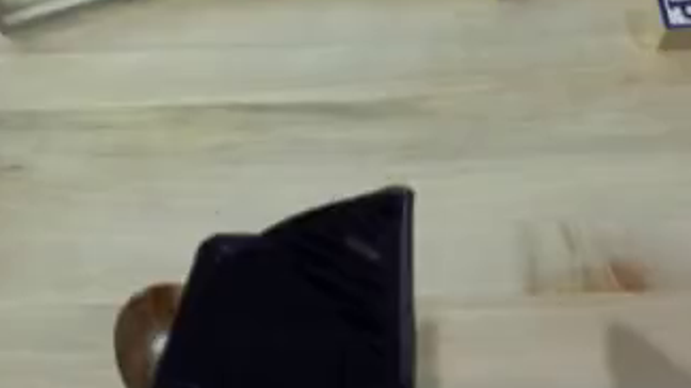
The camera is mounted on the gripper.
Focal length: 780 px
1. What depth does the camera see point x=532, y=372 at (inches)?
18.1 in
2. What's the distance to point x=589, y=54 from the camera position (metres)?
0.525 m
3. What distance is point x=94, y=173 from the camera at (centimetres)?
54.5 cm
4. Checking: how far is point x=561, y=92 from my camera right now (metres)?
0.518 m
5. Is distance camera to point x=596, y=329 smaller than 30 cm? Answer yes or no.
No
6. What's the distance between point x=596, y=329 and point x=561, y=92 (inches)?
6.3 in
